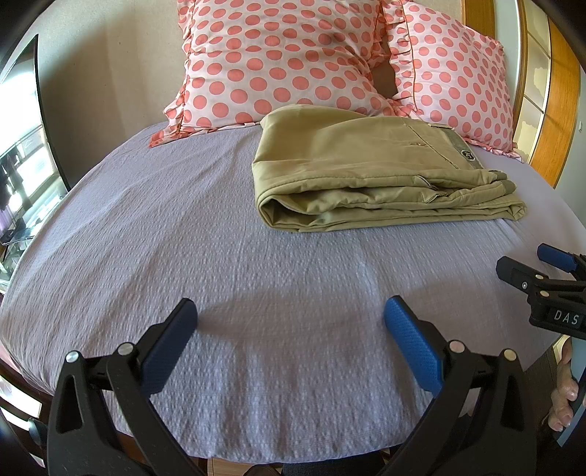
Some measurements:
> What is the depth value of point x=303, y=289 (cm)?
Depth: 12.6 cm.
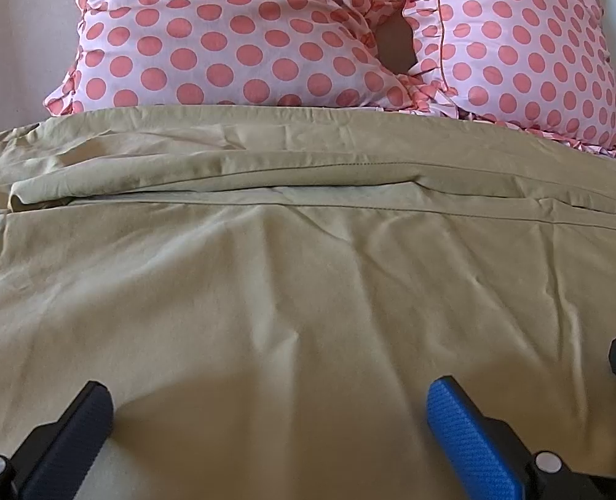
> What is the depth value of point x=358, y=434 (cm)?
Depth: 10.3 cm.
